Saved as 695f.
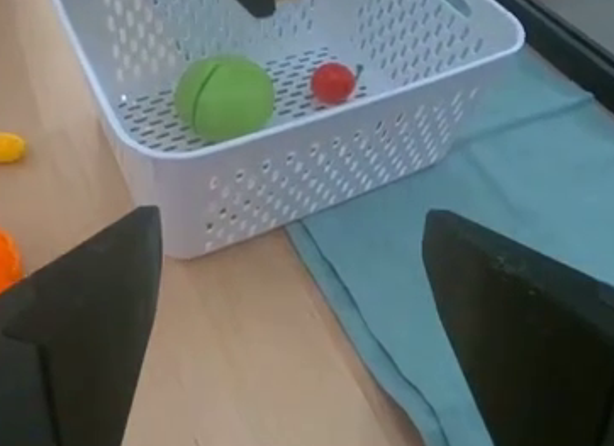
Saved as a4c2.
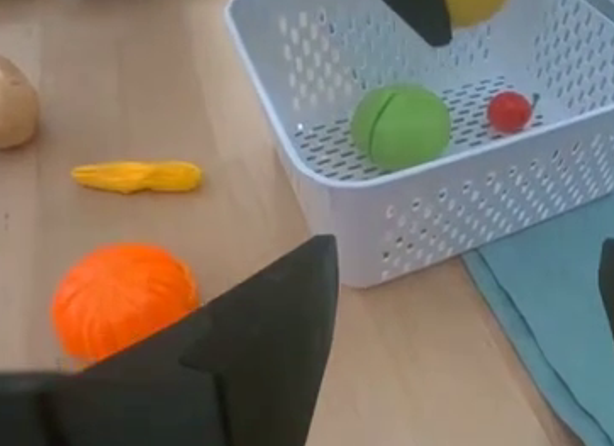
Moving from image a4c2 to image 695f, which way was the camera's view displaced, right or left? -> Right.
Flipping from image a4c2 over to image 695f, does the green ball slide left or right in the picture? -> Left.
